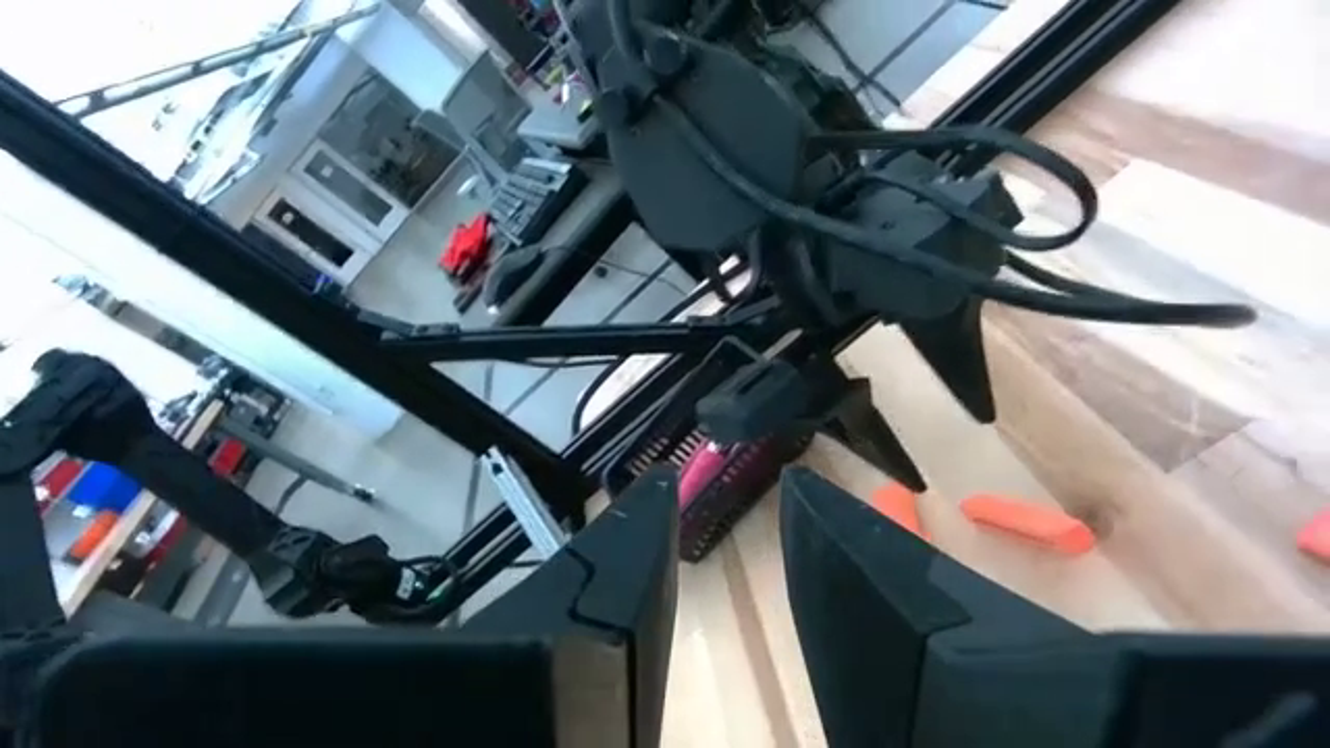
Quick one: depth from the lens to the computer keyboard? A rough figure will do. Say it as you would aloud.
one hundred fourteen centimetres
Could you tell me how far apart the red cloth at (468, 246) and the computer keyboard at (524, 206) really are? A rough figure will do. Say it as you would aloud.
eighteen centimetres
